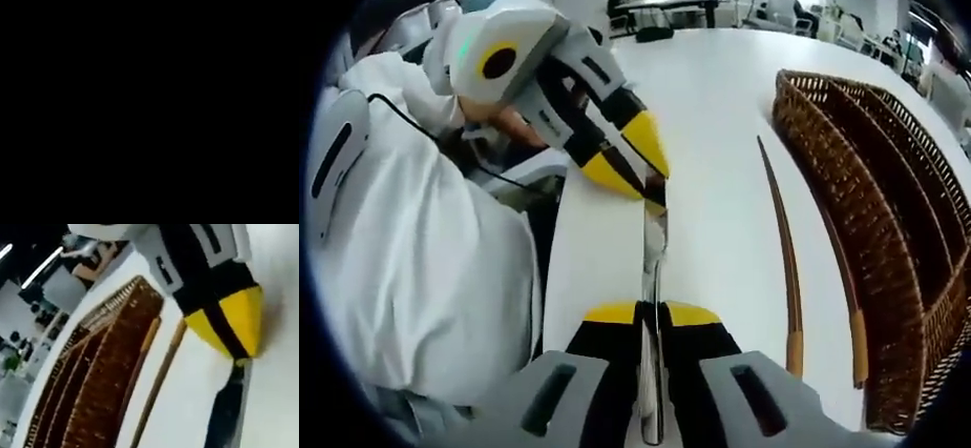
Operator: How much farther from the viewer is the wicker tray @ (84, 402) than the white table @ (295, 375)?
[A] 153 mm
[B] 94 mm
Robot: [B]
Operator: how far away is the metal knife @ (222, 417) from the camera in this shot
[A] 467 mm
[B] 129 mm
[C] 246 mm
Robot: [B]
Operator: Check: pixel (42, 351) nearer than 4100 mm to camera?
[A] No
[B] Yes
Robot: [B]
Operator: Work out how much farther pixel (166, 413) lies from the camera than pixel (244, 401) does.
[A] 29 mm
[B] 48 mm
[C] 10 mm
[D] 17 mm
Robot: [B]
